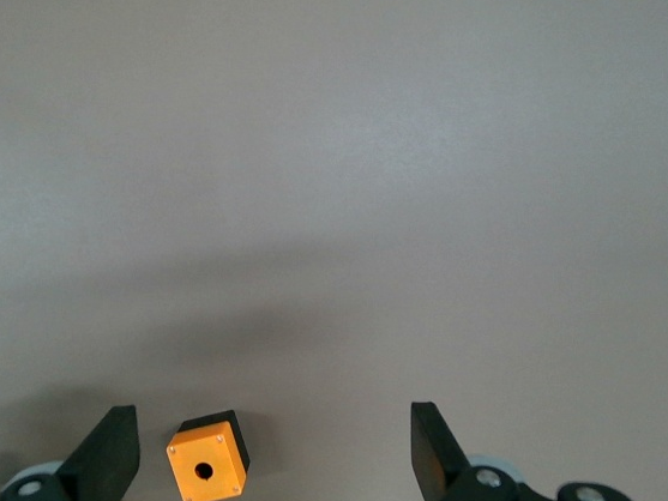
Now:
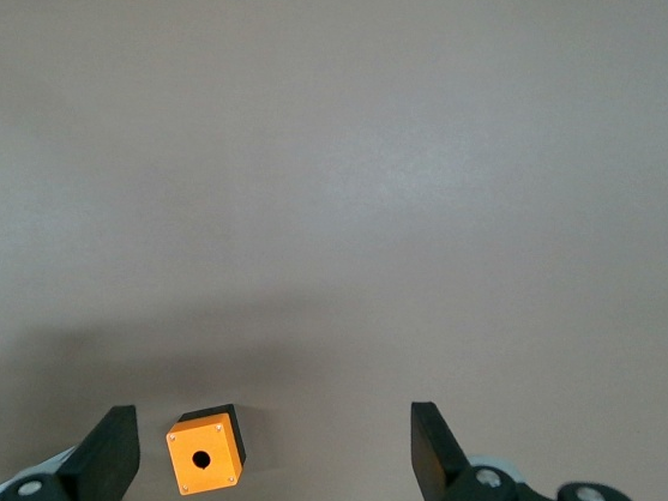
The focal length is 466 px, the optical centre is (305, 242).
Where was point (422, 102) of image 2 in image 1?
[419, 83]
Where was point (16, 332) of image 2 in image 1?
[3, 347]
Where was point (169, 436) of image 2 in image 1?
[170, 449]
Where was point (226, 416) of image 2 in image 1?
[227, 425]
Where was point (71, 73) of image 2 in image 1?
[37, 69]
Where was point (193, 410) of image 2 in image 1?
[194, 417]
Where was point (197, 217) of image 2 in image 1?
[184, 219]
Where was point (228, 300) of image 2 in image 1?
[222, 304]
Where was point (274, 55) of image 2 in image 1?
[256, 39]
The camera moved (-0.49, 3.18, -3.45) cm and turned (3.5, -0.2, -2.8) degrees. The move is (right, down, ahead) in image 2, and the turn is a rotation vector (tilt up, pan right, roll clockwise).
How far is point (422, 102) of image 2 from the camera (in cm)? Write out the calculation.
Same point in image 1: (419, 83)
Lens distortion: small
Without the rotation = (419, 83) rotated by (-3.5, 0.2, 2.8) degrees = (425, 120)
Disparity in y = 120 - 102 = 18 px
Pixels from centre = 120 - 242 = -122 px
Depth = (focal length * move down - pixels from centre * move ahead) / disparity = (466 * 3.18 - (-122) * (-3.45)) / 18 = (1481.88 - 420.9) / 18 = 1060.98 / 18 = 58.9 cm
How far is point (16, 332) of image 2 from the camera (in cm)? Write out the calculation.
Same point in image 1: (3, 347)
Lens distortion: small
Without the rotation = (3, 347) rotated by (-3.5, 0.2, 2.8) degrees = (-5, 362)
Disparity in y = 362 - 332 = 30 px
Pixels from centre = 362 - 242 = 120 px
Depth = (focal length * move down - pixels from centre * move ahead) / disparity = (466 * 3.18 - 120 * (-3.45)) / 30 = (1481.88 - (-414)) / 30 = 1895.88 / 30 = 63.2 cm
